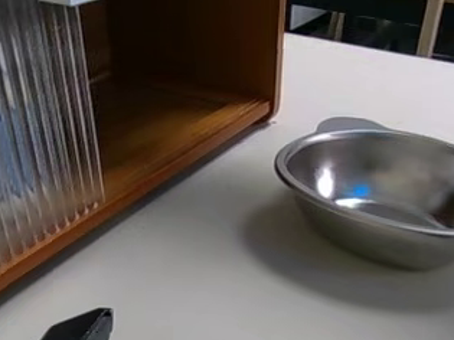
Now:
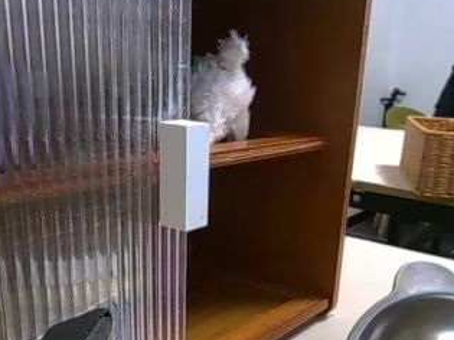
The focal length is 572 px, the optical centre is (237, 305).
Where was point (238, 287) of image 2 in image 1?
[166, 95]
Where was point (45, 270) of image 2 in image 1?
out of view
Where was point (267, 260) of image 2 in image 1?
[197, 60]
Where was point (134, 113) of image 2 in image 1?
out of view
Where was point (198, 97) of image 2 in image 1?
out of view
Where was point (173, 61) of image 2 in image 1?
out of view
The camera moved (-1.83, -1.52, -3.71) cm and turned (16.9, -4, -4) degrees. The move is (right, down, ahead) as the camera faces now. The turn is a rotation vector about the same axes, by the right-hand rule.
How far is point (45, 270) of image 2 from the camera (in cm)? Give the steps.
In image 1: out of view, so can't triangulate
Depth by eye ~ 26.0 cm
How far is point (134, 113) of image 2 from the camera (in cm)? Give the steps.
In image 1: out of view, so can't triangulate
Depth by eye ~ 27.8 cm
